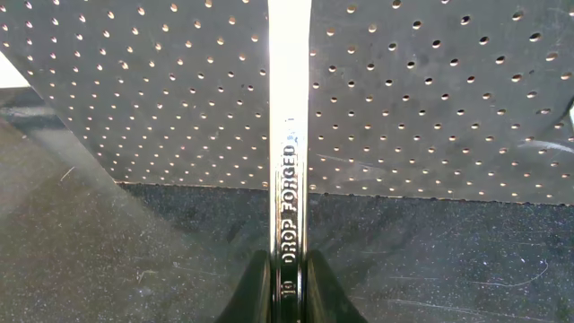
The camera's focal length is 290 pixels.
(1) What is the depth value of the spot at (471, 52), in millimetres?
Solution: About 180 millimetres.
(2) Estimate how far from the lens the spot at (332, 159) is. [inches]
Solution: About 10.6 inches.
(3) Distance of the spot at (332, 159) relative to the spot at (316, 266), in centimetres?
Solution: About 19.4 centimetres.
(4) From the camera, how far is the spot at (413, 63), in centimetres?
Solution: About 19.4 centimetres.
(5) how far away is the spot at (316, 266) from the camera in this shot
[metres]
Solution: About 0.082 metres.
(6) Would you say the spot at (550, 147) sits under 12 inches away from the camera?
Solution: Yes.
